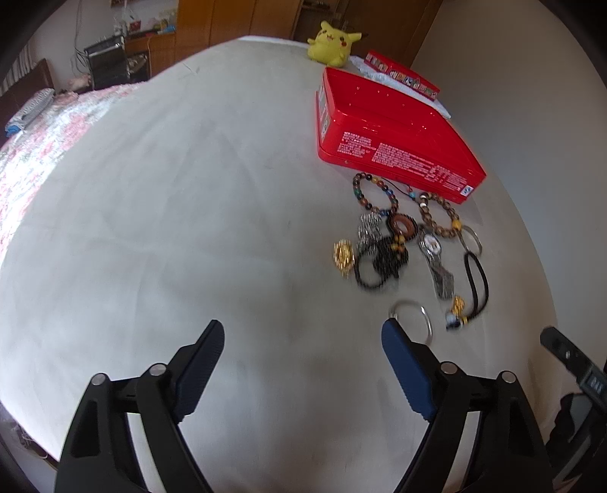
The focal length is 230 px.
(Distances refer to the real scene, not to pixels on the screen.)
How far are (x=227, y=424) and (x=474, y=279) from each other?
0.982 feet

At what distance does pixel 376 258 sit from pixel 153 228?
20.0 centimetres

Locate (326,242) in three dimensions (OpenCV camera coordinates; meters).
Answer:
(0.020, -0.014, 0.203)

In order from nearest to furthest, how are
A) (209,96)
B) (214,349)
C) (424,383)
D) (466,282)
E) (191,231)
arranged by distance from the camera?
(424,383) → (214,349) → (191,231) → (466,282) → (209,96)

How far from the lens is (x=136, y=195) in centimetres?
17.9

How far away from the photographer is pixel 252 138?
0.840 feet

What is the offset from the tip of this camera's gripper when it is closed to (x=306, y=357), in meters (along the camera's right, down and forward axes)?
(0.002, 0.034, 0.020)

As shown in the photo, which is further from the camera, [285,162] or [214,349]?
[285,162]

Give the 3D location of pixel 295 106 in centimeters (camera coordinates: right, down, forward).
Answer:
(-1.4, -25.0, 32.4)

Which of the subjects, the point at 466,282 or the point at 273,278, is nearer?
the point at 273,278

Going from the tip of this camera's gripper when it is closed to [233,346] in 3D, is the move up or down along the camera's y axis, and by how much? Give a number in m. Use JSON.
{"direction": "down", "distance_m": 0.024}

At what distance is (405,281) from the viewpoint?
0.204 metres

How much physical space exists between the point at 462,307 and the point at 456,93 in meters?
1.929

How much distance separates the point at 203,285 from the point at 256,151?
16.6cm

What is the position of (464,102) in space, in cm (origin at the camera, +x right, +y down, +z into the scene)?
(117.7, -113.7, 110.8)

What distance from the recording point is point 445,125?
1.118 feet

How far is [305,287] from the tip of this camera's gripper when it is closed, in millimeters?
48

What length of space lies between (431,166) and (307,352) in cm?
26.8

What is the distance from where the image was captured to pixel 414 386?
0.071m

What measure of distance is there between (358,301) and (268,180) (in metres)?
0.145

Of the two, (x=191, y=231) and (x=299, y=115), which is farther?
(x=299, y=115)

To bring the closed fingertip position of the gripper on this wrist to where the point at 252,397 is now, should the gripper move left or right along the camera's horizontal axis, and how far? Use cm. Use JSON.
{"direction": "left", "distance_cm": 3.3}

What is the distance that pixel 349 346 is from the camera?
0.530 ft

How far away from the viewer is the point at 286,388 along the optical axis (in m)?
0.137

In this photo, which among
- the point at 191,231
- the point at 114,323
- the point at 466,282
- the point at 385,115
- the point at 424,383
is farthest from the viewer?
the point at 385,115

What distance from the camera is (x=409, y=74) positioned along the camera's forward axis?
0.551 meters

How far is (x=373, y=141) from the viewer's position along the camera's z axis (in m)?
0.234
